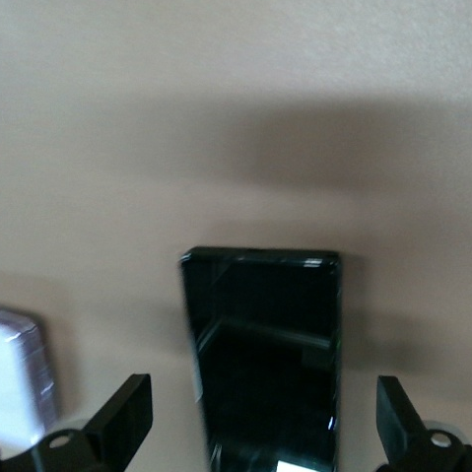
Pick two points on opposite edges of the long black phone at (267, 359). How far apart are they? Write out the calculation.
True span ≈ 6.8 cm
Edges: (195, 359), (340, 359)
Span in pixels = 340 - 195 = 145 px
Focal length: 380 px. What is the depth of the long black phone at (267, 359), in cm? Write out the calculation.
Distance = focal length * true span / span in pixels = 380 * 6.8 / 145 = 17.8 cm
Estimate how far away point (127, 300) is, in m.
0.19
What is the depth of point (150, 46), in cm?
14.0
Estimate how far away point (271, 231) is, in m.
0.16
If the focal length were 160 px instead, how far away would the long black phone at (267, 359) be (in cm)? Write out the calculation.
Distance = focal length * true span / span in pixels = 160 * 6.8 / 145 = 7.5 cm
